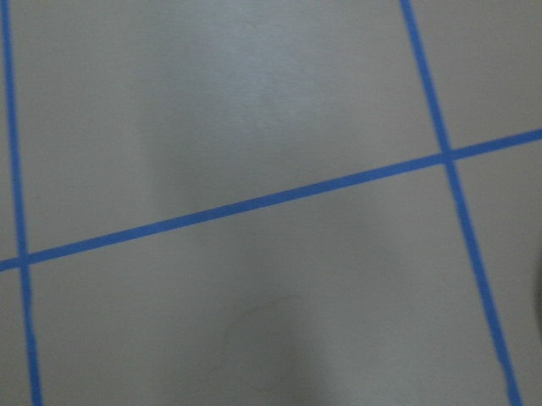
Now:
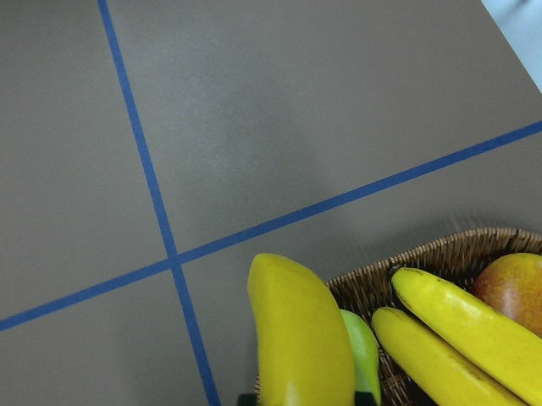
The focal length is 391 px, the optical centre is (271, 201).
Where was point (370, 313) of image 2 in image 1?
out of view
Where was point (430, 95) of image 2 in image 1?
out of view
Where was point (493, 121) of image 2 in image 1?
out of view
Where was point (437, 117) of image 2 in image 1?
out of view
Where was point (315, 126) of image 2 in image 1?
out of view
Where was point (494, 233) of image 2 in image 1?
out of view
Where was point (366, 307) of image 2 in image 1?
out of view
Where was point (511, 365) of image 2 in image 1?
out of view
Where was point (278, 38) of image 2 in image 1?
out of view
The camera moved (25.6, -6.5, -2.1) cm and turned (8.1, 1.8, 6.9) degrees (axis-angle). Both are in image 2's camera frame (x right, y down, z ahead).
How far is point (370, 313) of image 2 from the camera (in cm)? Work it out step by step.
Match in image 1: out of view, so can't triangulate
Estimated depth ≈ 34.3 cm
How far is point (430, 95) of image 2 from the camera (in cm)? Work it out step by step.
Match in image 1: out of view, so can't triangulate
Estimated depth ≈ 40.9 cm
